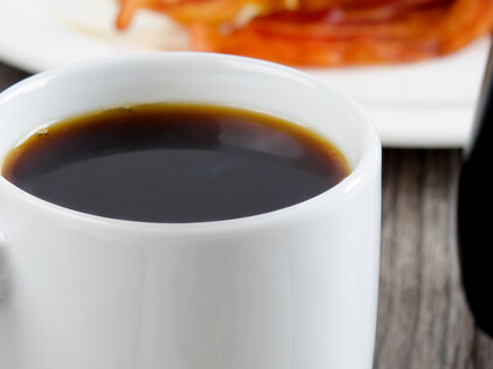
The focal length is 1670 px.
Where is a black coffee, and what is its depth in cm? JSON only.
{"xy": [174, 164], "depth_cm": 36.8}
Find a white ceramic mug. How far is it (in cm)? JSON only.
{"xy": [154, 359], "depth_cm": 33.0}
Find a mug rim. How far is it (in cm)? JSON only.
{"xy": [185, 228], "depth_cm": 31.6}
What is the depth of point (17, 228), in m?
0.332
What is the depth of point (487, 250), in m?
0.463
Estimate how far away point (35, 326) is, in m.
0.339
